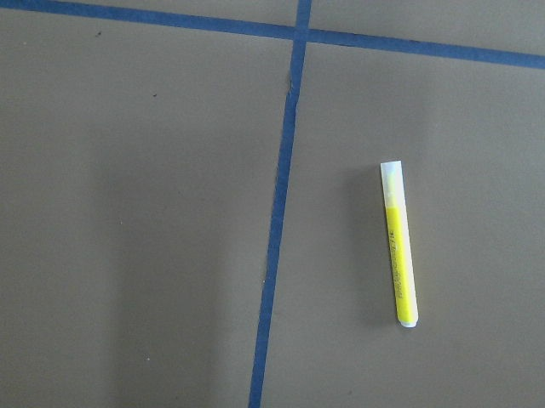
Question: What's the z-distance of pixel (15, 136) from the camera, in meters? Tell me briefly.
Answer: That's 0.319 m.

Question: Give the depth of pixel (1, 87) relative to the camera. [meters] Tell me briefly.
Answer: Looks like 0.316 m.

Question: How far away does pixel (235, 76) sit from the point where this was shot, in meters? Tell me briefly.
Answer: It's about 0.312 m away.

